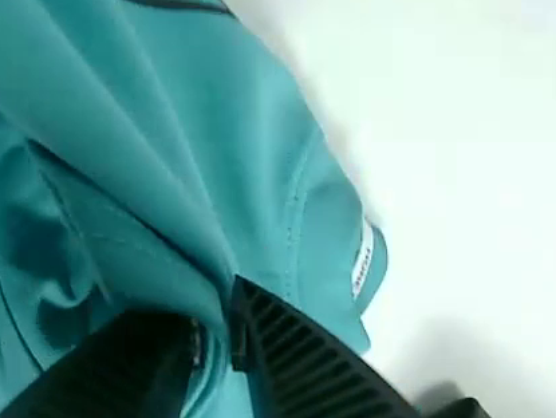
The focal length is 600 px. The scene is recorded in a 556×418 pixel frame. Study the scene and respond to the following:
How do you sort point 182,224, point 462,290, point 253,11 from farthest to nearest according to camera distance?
point 462,290
point 253,11
point 182,224

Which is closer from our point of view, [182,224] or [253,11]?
[182,224]

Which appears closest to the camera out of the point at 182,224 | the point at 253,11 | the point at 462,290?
the point at 182,224

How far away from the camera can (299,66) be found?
20.2 cm

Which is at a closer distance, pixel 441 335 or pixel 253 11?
pixel 253 11

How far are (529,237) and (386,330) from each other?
66 mm

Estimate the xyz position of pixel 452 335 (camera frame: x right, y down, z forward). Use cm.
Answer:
(6.8, 5.0, 24.0)

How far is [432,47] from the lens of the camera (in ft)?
0.691

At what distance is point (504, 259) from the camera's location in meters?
0.237

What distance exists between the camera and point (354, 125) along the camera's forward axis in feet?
0.692

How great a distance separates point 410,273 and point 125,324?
5.53 inches

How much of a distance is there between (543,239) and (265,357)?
0.168 meters

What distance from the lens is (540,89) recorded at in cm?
22.3

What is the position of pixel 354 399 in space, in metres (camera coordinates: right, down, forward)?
(0.012, 0.030, 0.096)

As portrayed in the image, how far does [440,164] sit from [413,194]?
15mm

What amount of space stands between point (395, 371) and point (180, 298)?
14.1 cm

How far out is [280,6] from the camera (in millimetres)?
196

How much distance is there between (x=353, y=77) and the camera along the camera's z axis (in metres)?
0.207

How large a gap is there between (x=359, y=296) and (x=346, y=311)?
0.011 m

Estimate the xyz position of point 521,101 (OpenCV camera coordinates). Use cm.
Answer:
(8.8, -3.9, 22.3)

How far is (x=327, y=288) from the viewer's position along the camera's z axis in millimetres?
205

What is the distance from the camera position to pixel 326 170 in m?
0.199
